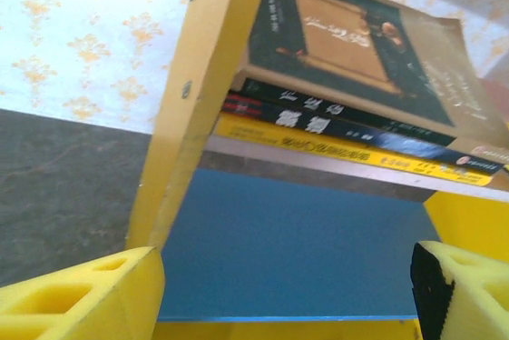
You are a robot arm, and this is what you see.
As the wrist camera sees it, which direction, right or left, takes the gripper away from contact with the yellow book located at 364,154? left
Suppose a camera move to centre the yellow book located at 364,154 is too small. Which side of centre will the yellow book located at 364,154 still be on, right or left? right
